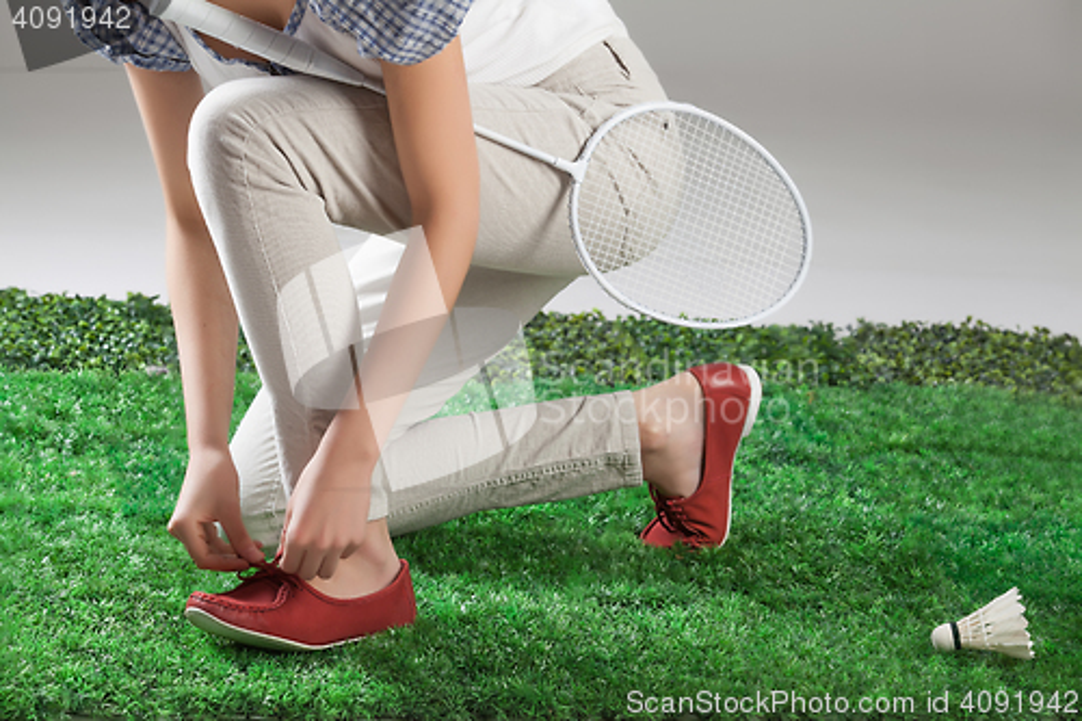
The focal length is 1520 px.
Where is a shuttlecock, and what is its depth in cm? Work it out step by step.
Pixel: (990, 628)
Opposite edges: (933, 639), (1028, 622)
Size in the image = sqrt((1028 - 933)**2 + (639 - 622)**2) = 97 px
True size ~ 9.5 cm
Distance from the camera = focal length * true size / size in the image = 1520 * 9.5 / 97 = 148.9 cm
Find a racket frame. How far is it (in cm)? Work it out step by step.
Pixel: (743, 137)
Opposite edges: (583, 148), (795, 293)
Size in the image = sqrt((795 - 583)**2 + (293 - 148)**2) = 257 px
True size ~ 23.5 cm
Distance from the camera = focal length * true size / size in the image = 1520 * 23.5 / 257 = 139.0 cm
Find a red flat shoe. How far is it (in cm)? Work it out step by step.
Pixel: (299, 611)
Opposite edges: (185, 613), (416, 609)
Size in the image = sqrt((416 - 185)**2 + (613 - 609)**2) = 231 px
True size ~ 21.6 cm
Distance from the camera = focal length * true size / size in the image = 1520 * 21.6 / 231 = 142.1 cm
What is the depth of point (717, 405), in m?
1.69
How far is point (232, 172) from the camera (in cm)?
125.4
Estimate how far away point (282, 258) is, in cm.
126.5
